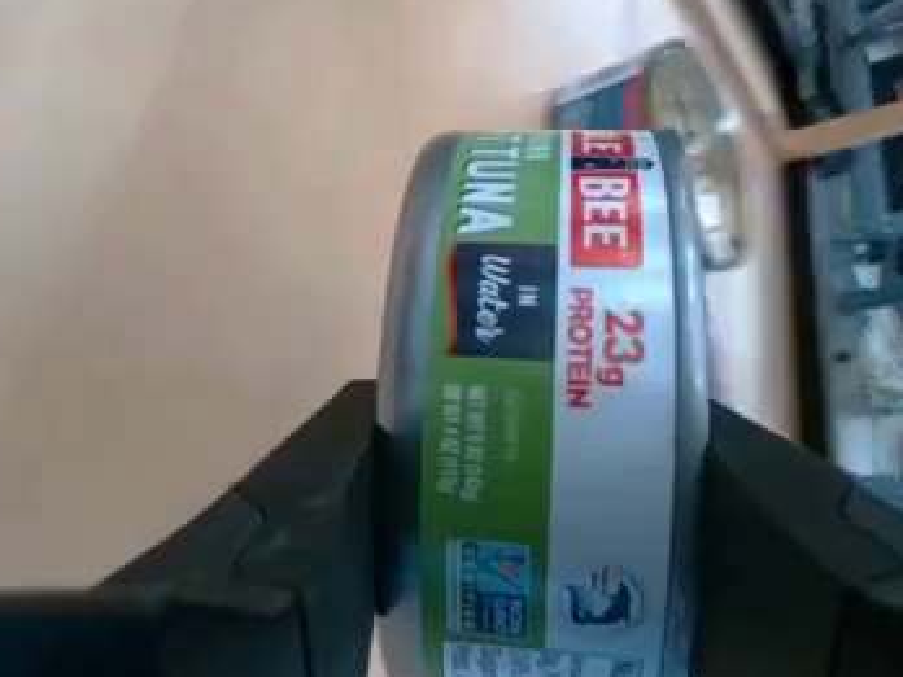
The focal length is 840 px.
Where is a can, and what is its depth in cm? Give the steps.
Location: (546, 351)
Endpoints: (385, 437), (704, 437)
Size in pixels = 704 - 385 = 319 px
Physical size ~ 3.2 cm
Depth = focal length * physical size / size in pixels = 840 * 3.2 / 319 = 8.4 cm
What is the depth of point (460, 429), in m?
0.087
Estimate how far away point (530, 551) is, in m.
0.085
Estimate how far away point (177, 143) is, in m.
0.169
